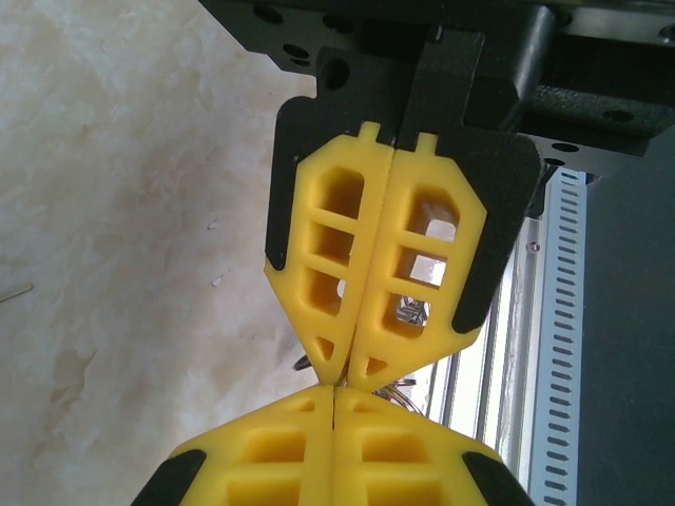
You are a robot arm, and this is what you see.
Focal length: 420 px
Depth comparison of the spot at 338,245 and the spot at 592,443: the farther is the spot at 592,443.
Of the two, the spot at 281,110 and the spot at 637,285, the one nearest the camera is the spot at 281,110.
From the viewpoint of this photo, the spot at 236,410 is 319 mm away.
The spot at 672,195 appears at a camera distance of 438 mm.
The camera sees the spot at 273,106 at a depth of 414 mm.
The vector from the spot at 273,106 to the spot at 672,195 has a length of 431 mm.
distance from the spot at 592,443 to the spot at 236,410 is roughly 294 mm
